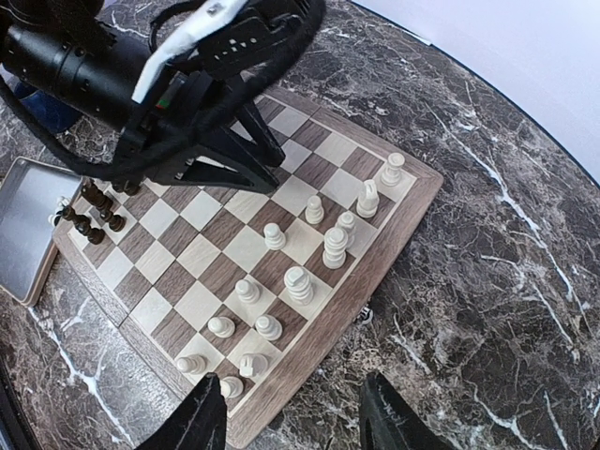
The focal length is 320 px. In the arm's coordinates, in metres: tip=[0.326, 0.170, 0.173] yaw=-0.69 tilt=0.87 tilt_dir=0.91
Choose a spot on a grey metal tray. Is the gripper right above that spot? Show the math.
Grey metal tray: pixel (32, 187)
Going straight down, the gripper lands at: (299, 373)
Gap right in the picture ≈ -0.357 m
Gap up in the picture ≈ 0.193 m
Picture right, in the arm's axes = (cos(yaw), sin(yaw)) = (cos(-0.69), sin(-0.69)) = (0.771, -0.637)
Picture up, in the arm's axes = (-sin(yaw), cos(yaw)) = (0.637, 0.771)
Move = gap right × picture right + gap up × picture up = -0.357 × (0.771, -0.637) + 0.193 × (0.637, 0.771) = (-0.152, 0.376) m
New position = tip + move = (0.326, 0.170) + (-0.152, 0.376) = (0.174, 0.546) m
Distance to move = √((-0.152)² + 0.376²) = 0.406 m
Lined up (within 0.02 m)? 0.406 ≥ 0.02, so no
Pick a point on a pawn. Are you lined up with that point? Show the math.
Pawn: pixel (221, 327)
Going straight down, the gripper lands at: (299, 373)
Gap right in the picture ≈ -0.057 m
Gap up in the picture ≈ 0.032 m
Picture right, in the arm's axes = (cos(yaw), sin(yaw)) = (cos(-0.69), sin(-0.69)) = (0.771, -0.637)
Picture up, in the arm's axes = (-sin(yaw), cos(yaw)) = (0.637, 0.771)
Move = gap right × picture right + gap up × picture up = -0.057 × (0.771, -0.637) + 0.032 × (0.637, 0.771) = (-0.024, 0.061) m
New position = tip + move = (0.326, 0.170) + (-0.024, 0.061) = (0.302, 0.231) m
Distance to move = √((-0.024)² + 0.061²) = 0.066 m
Lined up (within 0.02 m)? 0.066 ≥ 0.02, so no
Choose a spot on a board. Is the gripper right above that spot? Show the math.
Board: pixel (163, 276)
Going straight down, the gripper lands at: (299, 373)
Gap right in the picture ≈ -0.114 m
Gap up in the picture ≈ 0.075 m
Picture right, in the arm's axes = (cos(yaw), sin(yaw)) = (cos(-0.69), sin(-0.69)) = (0.771, -0.637)
Picture up, in the arm's axes = (-sin(yaw), cos(yaw)) = (0.637, 0.771)
Move = gap right × picture right + gap up × picture up = -0.114 × (0.771, -0.637) + 0.075 × (0.637, 0.771) = (-0.040, 0.130) m
New position = tip + move = (0.326, 0.170) + (-0.040, 0.130) = (0.286, 0.300) m
Distance to move = √((-0.040)² + 0.130²) = 0.136 m
Lined up (within 0.02 m)? 0.136 ≥ 0.02, so no
